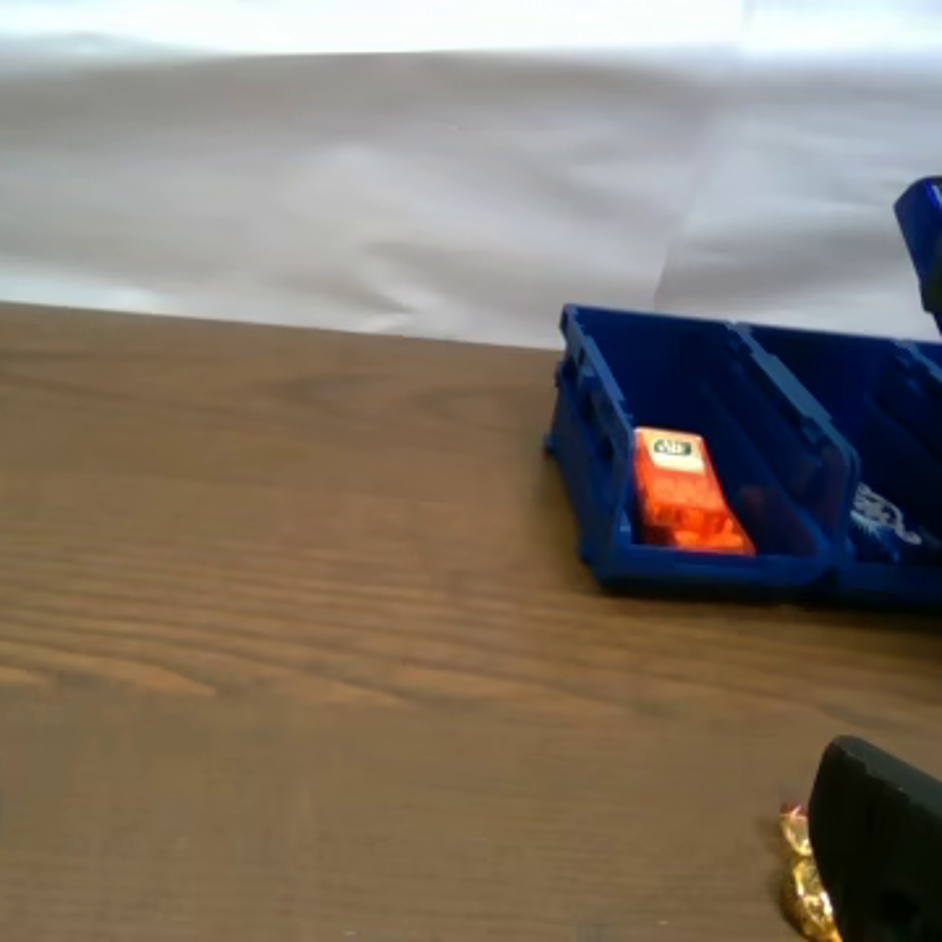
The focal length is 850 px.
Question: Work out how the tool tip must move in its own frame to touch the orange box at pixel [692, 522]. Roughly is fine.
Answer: Using the gripper's own axes, the move from the fingertips to the orange box at pixel [692, 522] is 12 cm right, 12 cm down and 28 cm forward.

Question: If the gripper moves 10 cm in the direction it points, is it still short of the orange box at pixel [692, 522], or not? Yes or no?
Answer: yes

